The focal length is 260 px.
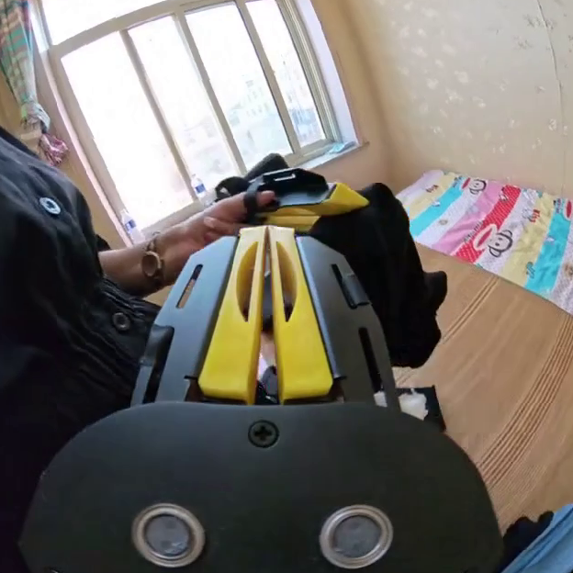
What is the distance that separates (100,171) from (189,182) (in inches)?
25.42

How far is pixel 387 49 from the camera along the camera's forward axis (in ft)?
4.333

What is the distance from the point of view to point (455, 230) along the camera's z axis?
4.325 ft

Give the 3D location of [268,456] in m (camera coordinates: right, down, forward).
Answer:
(-0.003, 0.036, 0.048)

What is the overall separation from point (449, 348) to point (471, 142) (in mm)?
1517

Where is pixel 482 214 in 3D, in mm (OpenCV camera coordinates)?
(1238, -382, 1300)

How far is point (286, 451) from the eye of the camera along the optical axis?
1.94 inches

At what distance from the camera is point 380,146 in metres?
2.060

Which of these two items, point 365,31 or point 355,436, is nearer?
point 355,436

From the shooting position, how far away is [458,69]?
3.511 ft

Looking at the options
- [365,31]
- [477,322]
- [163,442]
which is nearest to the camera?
[163,442]

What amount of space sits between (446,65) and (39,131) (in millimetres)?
2682

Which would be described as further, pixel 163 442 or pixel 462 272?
pixel 462 272

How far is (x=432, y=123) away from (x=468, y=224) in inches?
35.94

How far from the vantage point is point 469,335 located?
905 mm

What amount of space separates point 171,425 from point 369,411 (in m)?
0.045

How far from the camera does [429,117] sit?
5.028ft

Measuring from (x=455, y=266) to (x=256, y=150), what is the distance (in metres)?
1.646

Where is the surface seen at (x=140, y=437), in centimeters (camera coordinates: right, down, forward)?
(-3.1, 3.5, 4.7)

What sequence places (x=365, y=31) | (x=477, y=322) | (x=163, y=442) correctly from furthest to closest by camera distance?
(x=365, y=31) → (x=477, y=322) → (x=163, y=442)

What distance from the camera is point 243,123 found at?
5.525 ft

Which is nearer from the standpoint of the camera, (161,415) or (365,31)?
(161,415)

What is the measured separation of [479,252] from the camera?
1142mm
